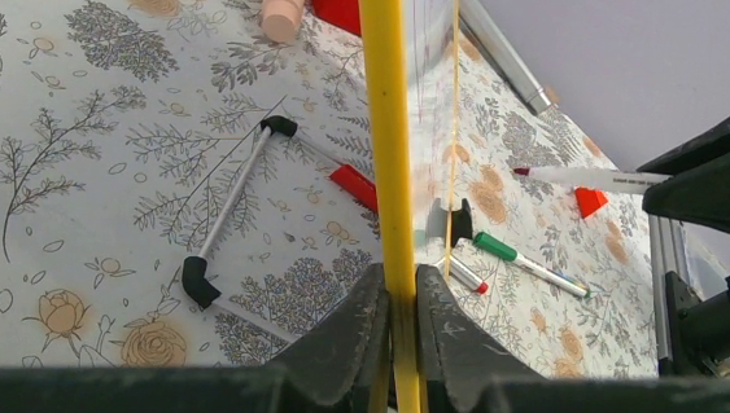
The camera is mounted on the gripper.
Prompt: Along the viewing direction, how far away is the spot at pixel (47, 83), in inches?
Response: 11.6 in

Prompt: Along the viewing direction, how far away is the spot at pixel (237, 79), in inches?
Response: 15.3 in

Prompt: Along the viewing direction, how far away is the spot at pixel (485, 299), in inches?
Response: 16.2 in

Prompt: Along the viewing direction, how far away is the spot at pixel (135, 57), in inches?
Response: 13.5 in

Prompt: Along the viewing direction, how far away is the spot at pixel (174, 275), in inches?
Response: 10.7 in

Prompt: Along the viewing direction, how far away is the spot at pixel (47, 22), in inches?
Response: 12.5 in

